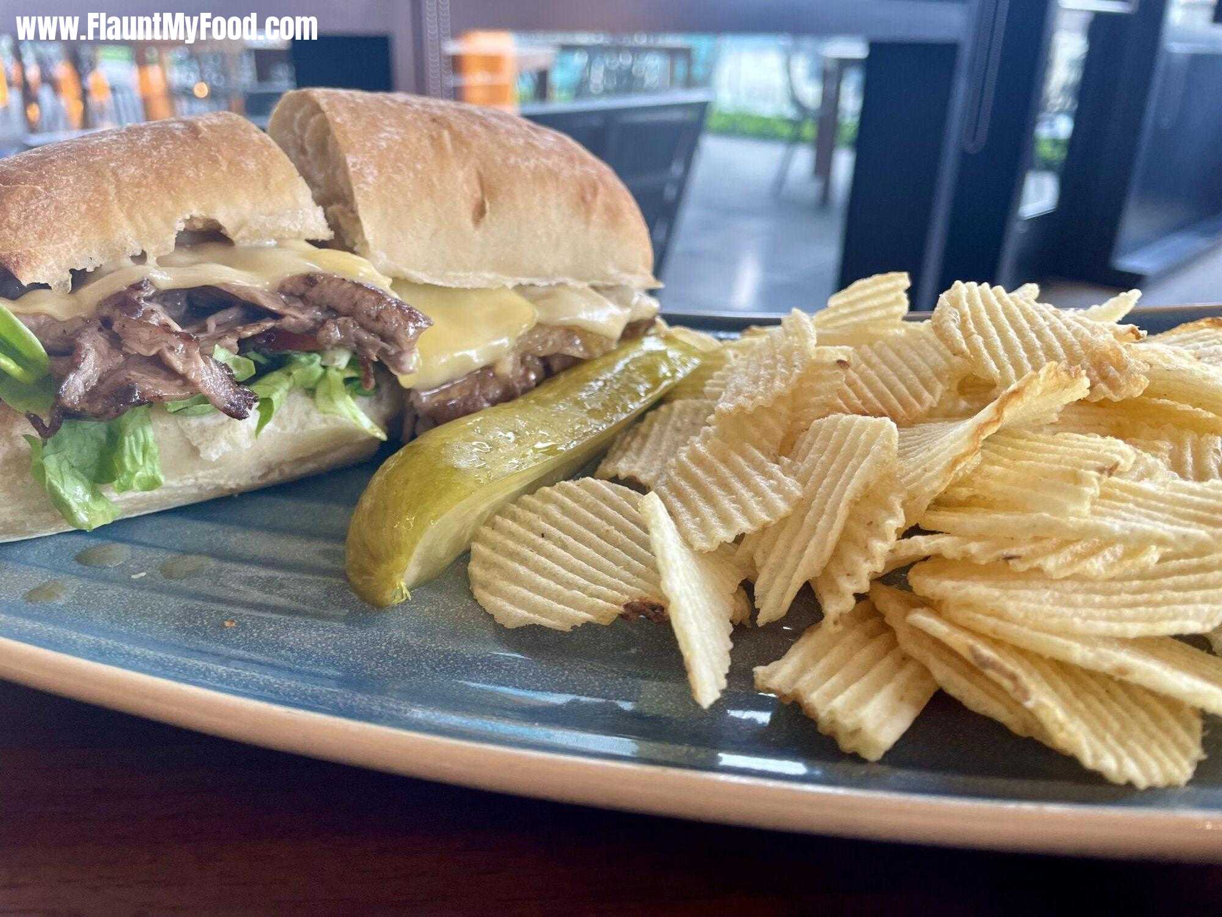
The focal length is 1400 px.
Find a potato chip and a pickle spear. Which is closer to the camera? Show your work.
Potato chip: at (1085, 709), depth ≈ 25.4 cm
Pickle spear: at (497, 464), depth ≈ 33.9 cm
Compare the depths: 25.4 < 33.9
Closer: potato chip
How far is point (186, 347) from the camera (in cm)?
33.5
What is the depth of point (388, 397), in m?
0.393
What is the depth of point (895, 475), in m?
0.291
